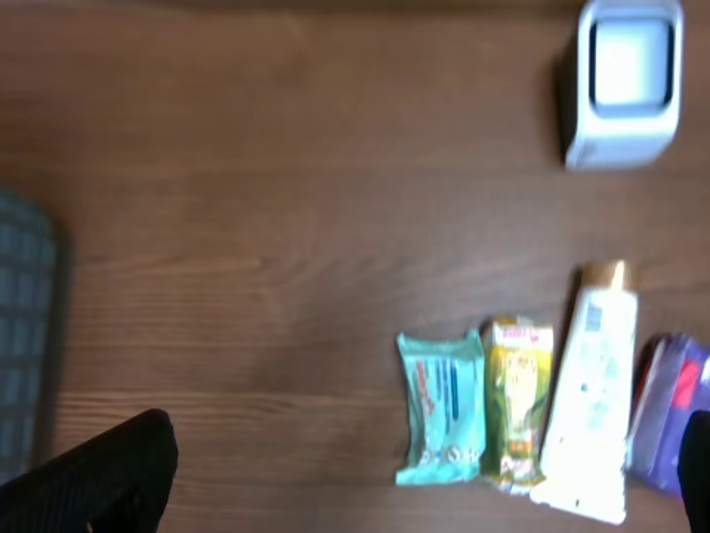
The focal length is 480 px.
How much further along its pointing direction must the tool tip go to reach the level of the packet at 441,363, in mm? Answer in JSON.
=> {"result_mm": 259}
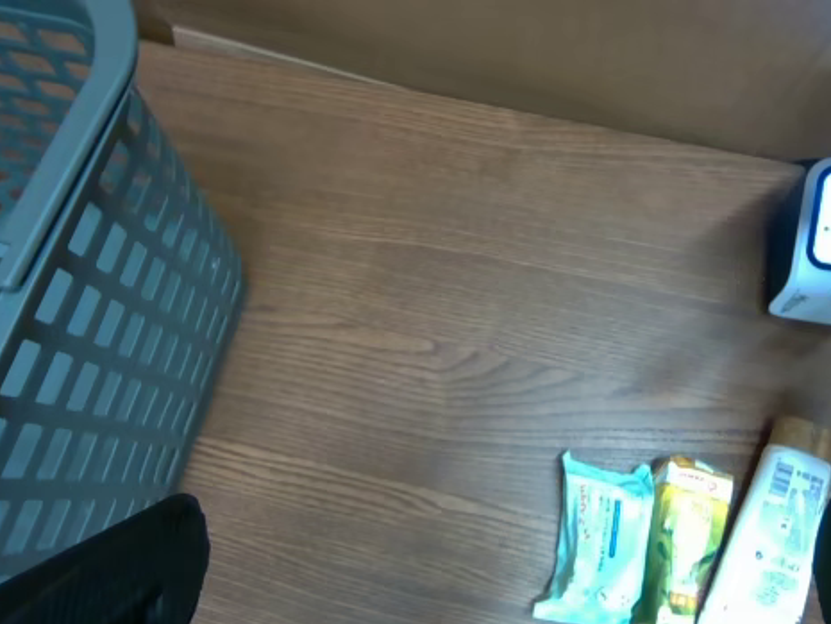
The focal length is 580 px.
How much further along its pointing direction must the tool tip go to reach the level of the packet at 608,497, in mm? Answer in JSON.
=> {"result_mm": 272}
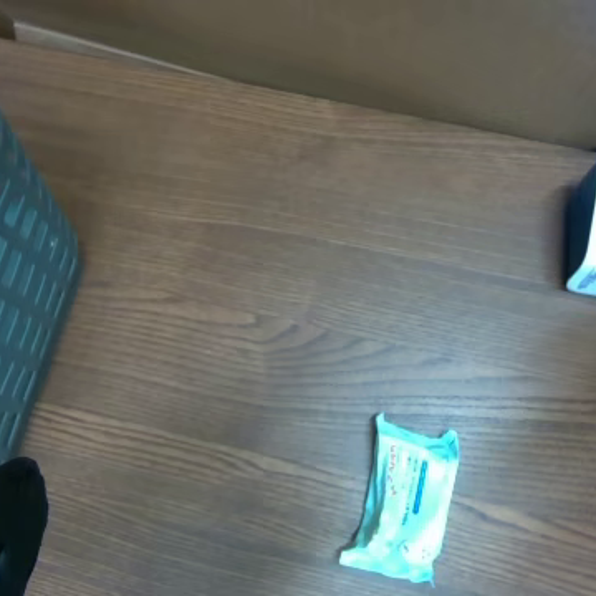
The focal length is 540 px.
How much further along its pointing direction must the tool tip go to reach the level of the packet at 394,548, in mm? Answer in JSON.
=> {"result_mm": 228}
